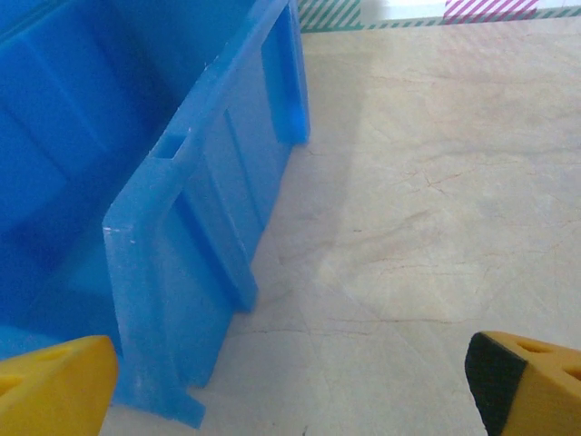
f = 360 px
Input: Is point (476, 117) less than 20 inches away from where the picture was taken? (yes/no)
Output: Yes.
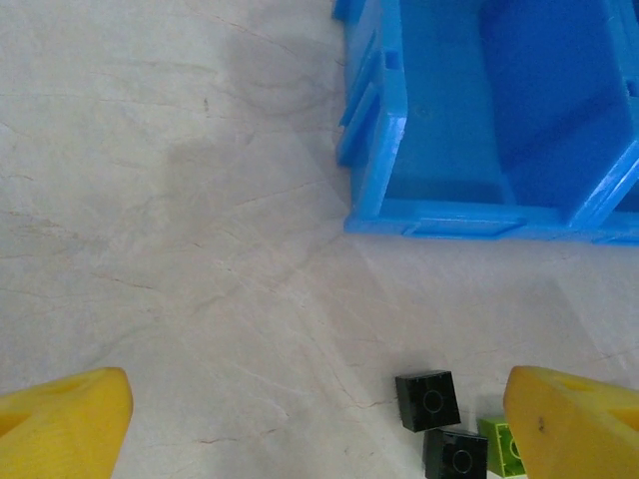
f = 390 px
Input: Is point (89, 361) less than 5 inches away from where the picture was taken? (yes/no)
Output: No.
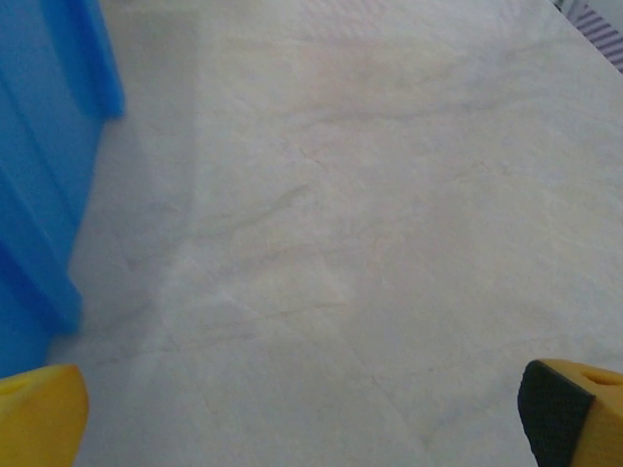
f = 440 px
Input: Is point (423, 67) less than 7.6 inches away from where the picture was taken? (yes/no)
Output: No.
